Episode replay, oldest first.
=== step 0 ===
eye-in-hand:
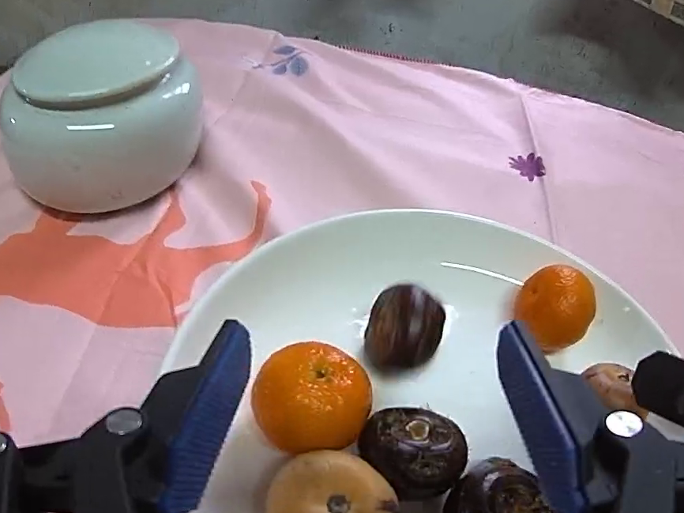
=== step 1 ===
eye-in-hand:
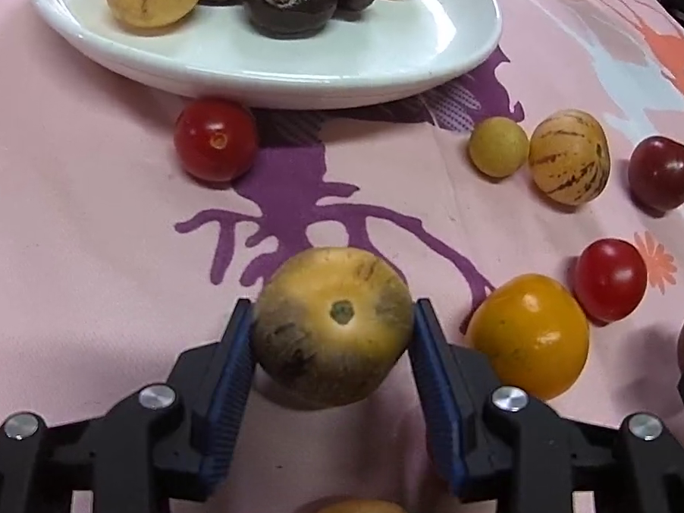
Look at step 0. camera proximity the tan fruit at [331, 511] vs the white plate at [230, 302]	The tan fruit.
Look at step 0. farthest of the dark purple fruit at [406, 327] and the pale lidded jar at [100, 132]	The pale lidded jar.
